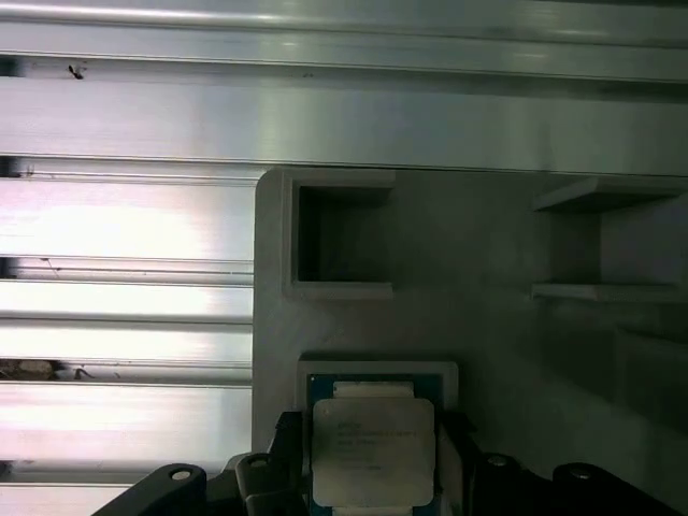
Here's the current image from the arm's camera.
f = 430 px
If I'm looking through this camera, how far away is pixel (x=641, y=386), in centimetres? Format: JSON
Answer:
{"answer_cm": 16}
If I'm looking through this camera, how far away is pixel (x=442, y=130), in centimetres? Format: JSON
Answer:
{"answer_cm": 17}
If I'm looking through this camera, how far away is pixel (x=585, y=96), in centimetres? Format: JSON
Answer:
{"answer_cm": 17}
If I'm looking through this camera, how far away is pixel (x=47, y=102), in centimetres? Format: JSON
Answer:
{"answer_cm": 16}
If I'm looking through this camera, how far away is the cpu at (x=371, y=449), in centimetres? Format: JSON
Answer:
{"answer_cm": 15}
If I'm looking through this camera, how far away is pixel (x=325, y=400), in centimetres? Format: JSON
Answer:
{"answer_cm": 15}
